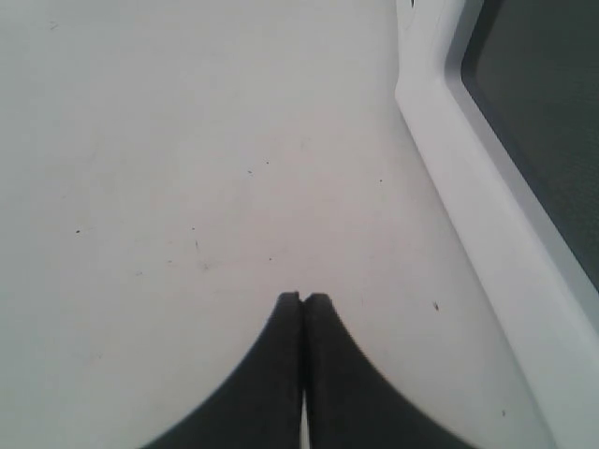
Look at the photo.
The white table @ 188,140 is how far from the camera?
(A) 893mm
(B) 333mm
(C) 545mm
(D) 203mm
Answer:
(B) 333mm
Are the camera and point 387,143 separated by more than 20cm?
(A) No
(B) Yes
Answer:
(B) Yes
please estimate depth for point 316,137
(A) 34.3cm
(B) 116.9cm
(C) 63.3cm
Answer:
(A) 34.3cm
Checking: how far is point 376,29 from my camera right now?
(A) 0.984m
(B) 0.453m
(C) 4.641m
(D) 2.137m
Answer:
(B) 0.453m
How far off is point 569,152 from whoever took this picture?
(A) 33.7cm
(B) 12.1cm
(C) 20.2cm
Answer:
(C) 20.2cm
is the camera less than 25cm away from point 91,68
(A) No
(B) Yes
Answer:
(A) No
